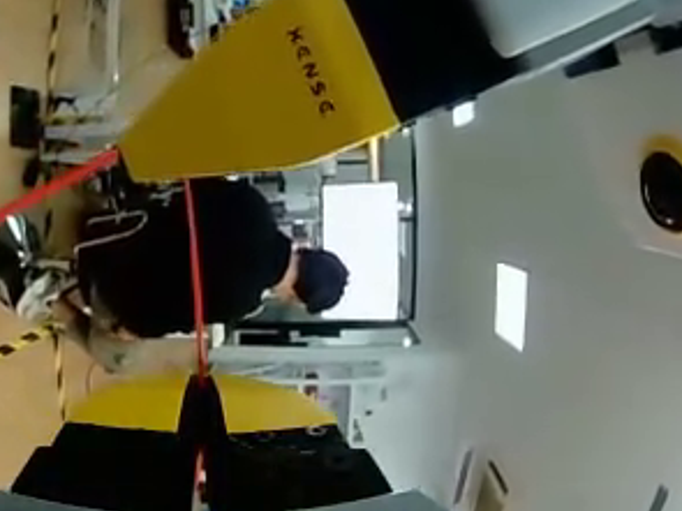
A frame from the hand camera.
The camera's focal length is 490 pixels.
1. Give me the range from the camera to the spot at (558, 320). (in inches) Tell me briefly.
In this image, the depth of the spot at (558, 320) is roughly 113.9 inches.
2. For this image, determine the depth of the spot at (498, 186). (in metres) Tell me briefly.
The range from the camera to the spot at (498, 186) is 3.910 metres.
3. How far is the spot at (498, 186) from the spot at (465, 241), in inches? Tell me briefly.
The distance separating the spot at (498, 186) and the spot at (465, 241) is roughly 36.8 inches.
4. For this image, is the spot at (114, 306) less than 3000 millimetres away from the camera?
Yes.
